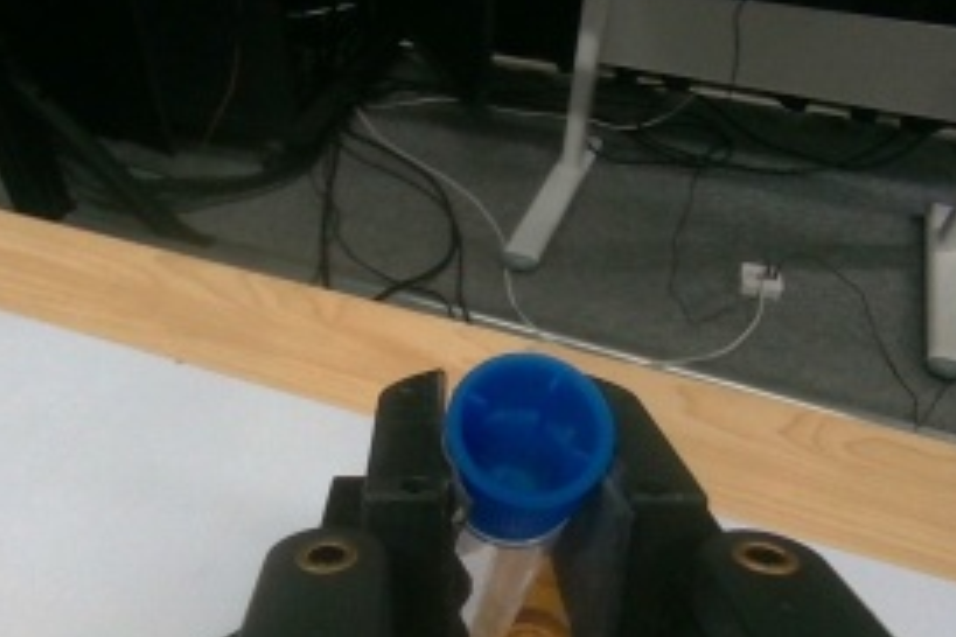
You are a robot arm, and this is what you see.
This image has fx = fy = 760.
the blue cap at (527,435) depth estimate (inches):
4
